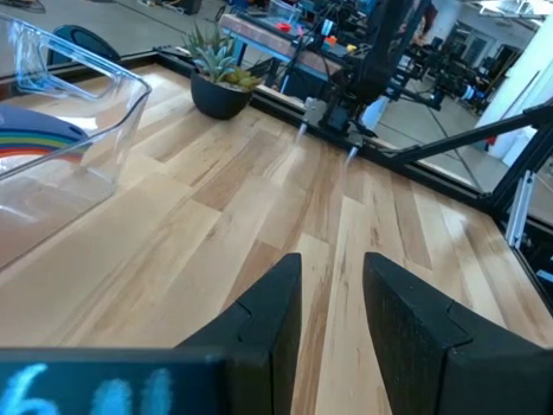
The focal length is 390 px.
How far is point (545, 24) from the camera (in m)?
3.57
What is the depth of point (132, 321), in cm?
26.4
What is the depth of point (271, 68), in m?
1.92
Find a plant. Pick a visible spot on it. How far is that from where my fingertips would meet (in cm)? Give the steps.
Where the fingertips would meet: at (337, 272), depth: about 11.0 cm
Plant: at (213, 63), depth: about 58.1 cm
Ahead = object depth - fingertip depth = 58.1 - 11.0 = 47.1 cm
Right of the fingertips: about -14.4 cm
Down from the fingertips: about -23.4 cm
Distance = sqrt(ahead^2 + right^2 + down^2) = sqrt(47.1^2 + (-14.4)^2 + (-23.4)^2) = 54.5 cm
